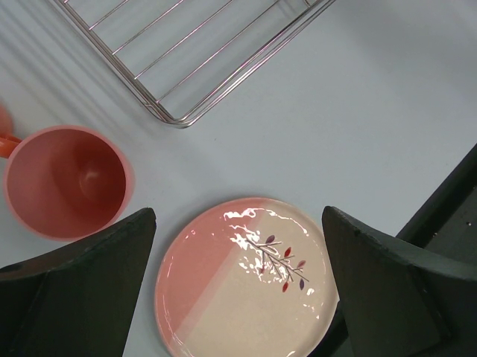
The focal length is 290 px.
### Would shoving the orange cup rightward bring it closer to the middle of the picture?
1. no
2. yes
2.

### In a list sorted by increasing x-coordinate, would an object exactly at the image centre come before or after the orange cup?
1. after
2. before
1.

